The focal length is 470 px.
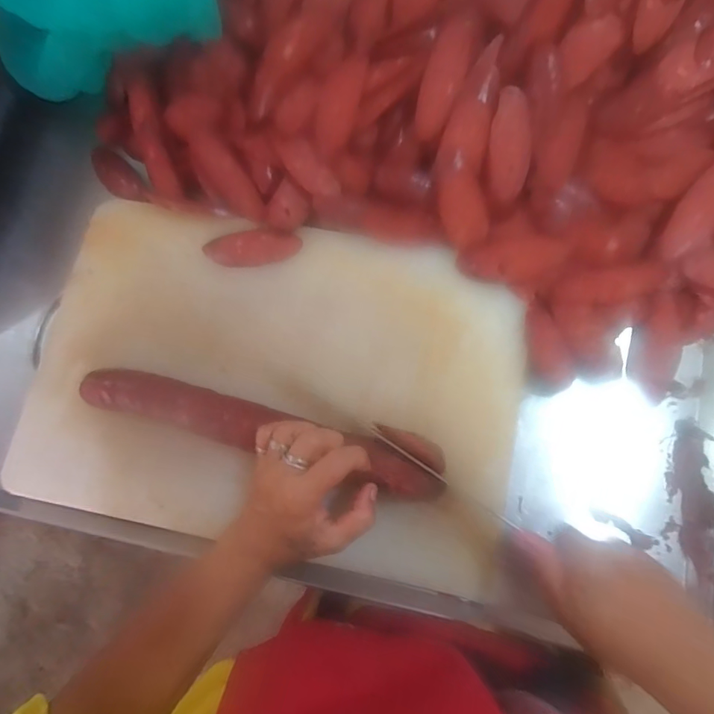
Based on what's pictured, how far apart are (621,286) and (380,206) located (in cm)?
22.5

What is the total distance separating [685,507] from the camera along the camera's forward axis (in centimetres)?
39.1

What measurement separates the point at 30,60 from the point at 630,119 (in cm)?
56.2

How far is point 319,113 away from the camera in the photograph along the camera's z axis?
420 mm

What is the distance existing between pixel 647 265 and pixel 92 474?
0.528 metres

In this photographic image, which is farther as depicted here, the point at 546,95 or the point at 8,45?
the point at 8,45

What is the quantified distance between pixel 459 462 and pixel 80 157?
0.548 metres

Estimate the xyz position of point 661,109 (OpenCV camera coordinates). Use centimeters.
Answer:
(23.3, -18.8, 35.8)

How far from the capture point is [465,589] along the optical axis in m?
0.373

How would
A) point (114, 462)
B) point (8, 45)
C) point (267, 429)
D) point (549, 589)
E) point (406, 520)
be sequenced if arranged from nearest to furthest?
point (549, 589) → point (267, 429) → point (406, 520) → point (114, 462) → point (8, 45)

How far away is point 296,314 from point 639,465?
33.8 centimetres

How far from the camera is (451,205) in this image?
1.386 feet

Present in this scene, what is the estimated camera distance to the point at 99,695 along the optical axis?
322 millimetres

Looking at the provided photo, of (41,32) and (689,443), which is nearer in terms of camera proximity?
(689,443)

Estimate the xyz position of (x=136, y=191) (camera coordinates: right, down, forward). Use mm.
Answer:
(-226, -169, 501)

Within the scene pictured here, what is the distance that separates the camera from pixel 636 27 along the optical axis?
1.169 feet

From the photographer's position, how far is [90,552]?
4.149 feet

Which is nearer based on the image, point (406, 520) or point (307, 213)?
point (406, 520)

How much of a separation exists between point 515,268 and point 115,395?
368 mm

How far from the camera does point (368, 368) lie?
424mm

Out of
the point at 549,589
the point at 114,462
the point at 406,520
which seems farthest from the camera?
the point at 114,462

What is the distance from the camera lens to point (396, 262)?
442 millimetres

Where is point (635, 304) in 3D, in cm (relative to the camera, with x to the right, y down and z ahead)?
(24.5, -4.6, 40.7)
